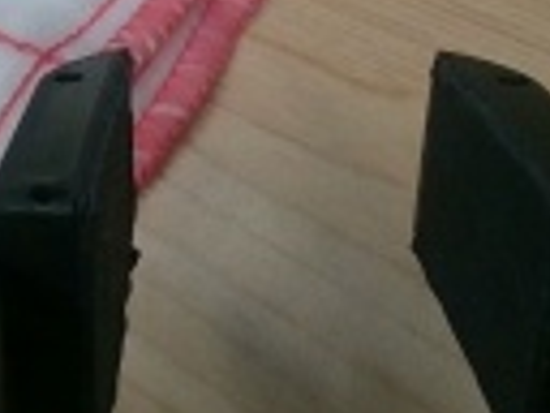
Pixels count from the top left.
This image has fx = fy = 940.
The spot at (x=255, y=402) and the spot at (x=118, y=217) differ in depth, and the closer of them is the spot at (x=118, y=217).
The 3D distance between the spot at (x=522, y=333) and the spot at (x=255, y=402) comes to 6 centimetres.
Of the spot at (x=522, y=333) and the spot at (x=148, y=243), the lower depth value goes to the spot at (x=522, y=333).
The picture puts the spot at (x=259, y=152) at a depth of 15 centimetres.
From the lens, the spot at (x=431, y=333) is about 14 centimetres away.
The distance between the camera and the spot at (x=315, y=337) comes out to 14 centimetres.
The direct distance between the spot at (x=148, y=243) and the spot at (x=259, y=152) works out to 2 centimetres.
